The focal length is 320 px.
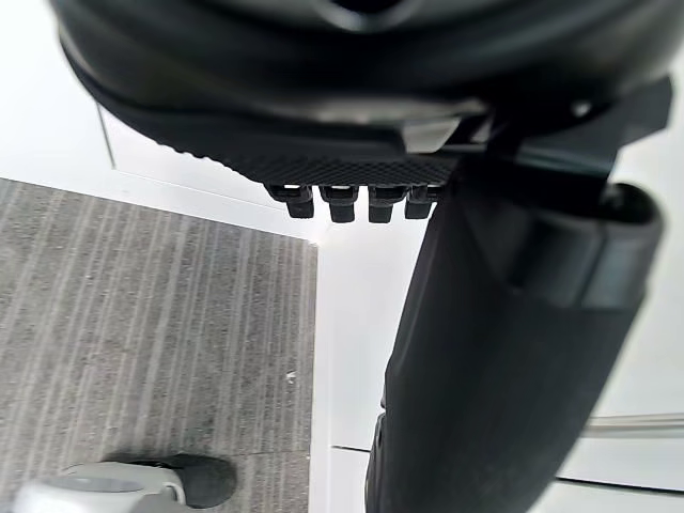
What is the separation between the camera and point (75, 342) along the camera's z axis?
1.617ft

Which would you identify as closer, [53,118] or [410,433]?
[410,433]

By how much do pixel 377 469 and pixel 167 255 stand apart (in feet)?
2.07

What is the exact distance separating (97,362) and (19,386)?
9.5 cm

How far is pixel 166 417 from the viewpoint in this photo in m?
0.51

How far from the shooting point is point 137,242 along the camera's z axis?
58.1 cm

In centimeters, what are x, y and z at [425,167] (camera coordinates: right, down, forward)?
(1.4, -2.1, 6.2)

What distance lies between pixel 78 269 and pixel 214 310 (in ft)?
0.72

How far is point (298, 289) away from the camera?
68.7 centimetres

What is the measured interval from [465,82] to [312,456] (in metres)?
0.64

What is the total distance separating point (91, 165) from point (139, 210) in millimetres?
106

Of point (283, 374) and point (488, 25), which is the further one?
point (283, 374)

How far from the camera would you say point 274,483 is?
21.36 inches

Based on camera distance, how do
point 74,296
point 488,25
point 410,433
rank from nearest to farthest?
point 488,25 → point 410,433 → point 74,296

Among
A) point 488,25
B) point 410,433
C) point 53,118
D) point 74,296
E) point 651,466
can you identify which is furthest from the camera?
point 74,296

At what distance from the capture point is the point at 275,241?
2.307 ft

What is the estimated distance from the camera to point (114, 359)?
0.51 m

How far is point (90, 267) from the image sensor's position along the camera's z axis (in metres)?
0.54

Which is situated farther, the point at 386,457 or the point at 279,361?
the point at 279,361

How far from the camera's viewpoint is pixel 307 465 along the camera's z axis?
574 mm

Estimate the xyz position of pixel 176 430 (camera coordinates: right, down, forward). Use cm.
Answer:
(-28.5, 25.1, 50.9)

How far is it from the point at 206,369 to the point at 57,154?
16.26 inches

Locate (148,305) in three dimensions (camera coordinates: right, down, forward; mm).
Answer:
(-359, 56, 553)
